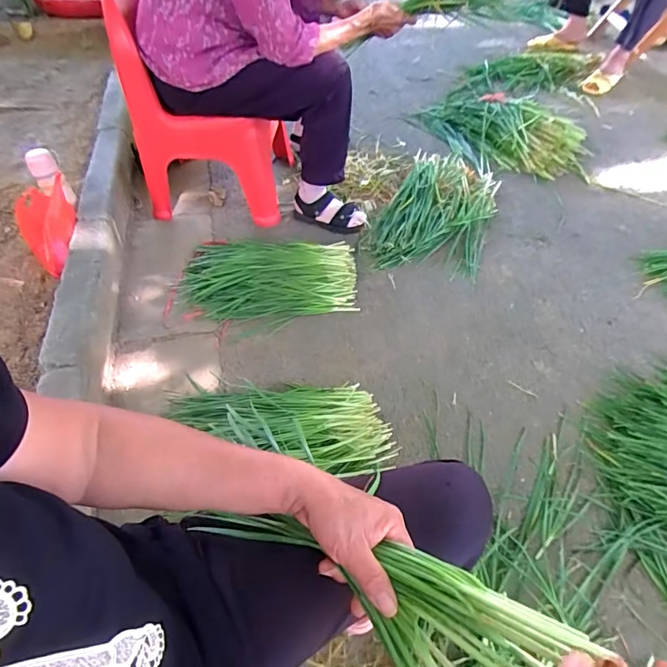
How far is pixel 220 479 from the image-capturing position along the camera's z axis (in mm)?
369

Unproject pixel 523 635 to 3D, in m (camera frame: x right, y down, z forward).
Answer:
(0.128, 0.204, 0.297)

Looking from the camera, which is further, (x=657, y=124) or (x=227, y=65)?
(x=657, y=124)

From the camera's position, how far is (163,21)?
3.669 ft

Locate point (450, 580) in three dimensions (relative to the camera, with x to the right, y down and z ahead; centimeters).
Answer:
(8.5, 18.1, 32.1)

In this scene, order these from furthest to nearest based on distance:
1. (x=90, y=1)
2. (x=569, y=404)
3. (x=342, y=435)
(x=90, y=1) → (x=569, y=404) → (x=342, y=435)

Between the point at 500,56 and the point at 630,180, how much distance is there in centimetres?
101.6

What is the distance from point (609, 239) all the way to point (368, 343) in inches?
32.10

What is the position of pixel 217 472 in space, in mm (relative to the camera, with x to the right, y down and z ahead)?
(-99, 119, 369)

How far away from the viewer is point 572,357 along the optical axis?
108.4 centimetres

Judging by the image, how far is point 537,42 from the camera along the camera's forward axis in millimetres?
2208

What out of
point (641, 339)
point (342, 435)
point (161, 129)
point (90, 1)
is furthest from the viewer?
point (90, 1)

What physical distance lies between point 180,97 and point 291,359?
2.399 ft

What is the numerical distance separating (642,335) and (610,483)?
436 millimetres

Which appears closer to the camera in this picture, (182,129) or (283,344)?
(283,344)

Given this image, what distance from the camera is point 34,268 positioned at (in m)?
1.242

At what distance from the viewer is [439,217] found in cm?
132.5

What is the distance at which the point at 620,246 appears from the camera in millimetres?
1334

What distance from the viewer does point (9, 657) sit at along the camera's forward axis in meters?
0.181

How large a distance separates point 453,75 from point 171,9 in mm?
1310

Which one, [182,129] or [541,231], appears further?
[541,231]

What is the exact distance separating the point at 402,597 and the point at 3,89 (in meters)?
2.790

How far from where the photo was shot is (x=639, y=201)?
4.874 feet
